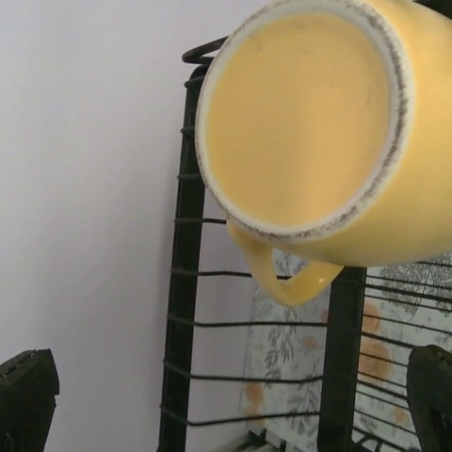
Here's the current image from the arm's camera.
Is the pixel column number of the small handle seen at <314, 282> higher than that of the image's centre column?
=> yes
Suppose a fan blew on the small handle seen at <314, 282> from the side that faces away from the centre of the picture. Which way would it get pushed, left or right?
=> left
